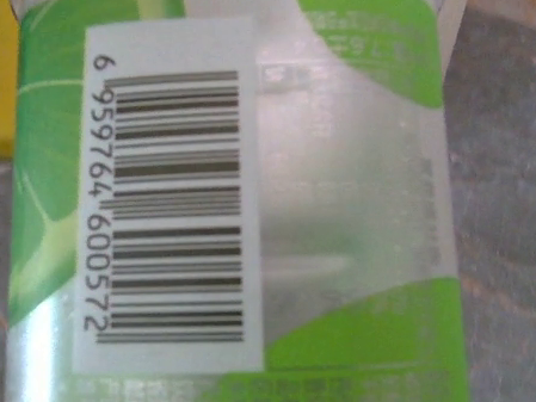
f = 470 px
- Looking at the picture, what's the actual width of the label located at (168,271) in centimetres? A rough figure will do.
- 2 cm.
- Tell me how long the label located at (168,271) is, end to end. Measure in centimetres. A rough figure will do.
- 4 cm.
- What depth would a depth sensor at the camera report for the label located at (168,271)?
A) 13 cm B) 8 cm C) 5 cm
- C)
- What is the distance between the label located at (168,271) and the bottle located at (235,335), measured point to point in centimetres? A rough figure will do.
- 1 cm.
